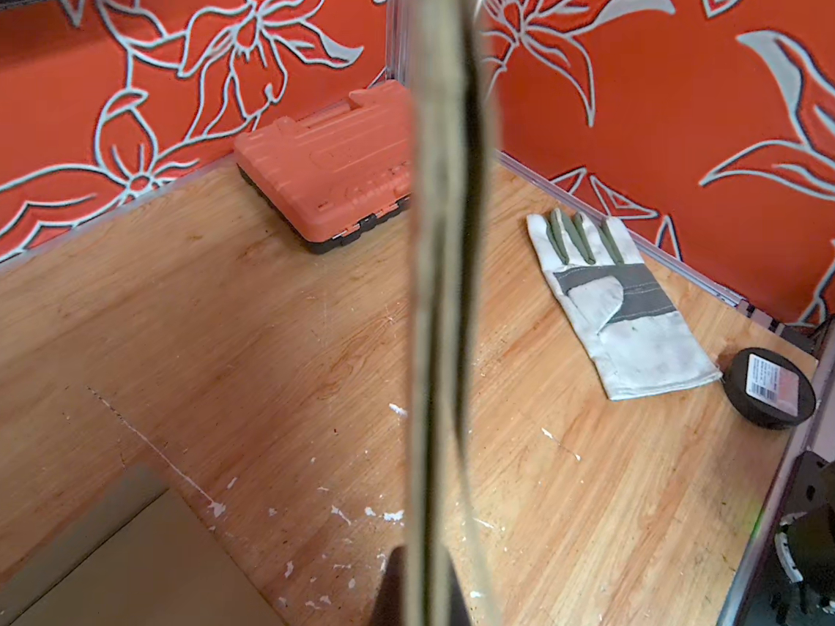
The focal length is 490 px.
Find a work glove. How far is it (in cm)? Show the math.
Pixel: (633, 331)
Endpoints: (552, 212), (668, 391)
Size in pixels = sqrt((668 - 552)^2 + (391 - 212)^2) = 213 px
Real size ≈ 25.1 cm
Depth = focal length * real size / size in pixels = 490 * 25.1 / 213 = 57.7 cm
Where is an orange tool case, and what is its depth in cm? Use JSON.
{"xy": [330, 163], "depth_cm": 60.5}
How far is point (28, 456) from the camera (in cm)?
41.6
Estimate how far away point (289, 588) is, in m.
0.375
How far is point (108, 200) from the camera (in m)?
0.612
